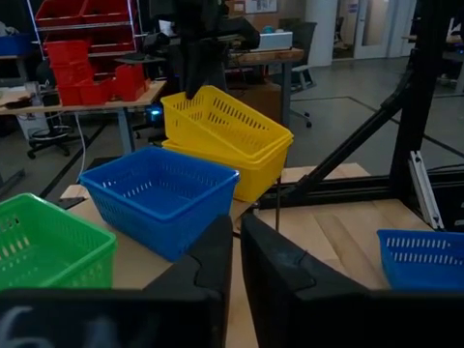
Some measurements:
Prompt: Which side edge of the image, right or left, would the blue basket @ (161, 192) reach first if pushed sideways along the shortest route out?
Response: left

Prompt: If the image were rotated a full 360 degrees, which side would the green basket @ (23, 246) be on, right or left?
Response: left

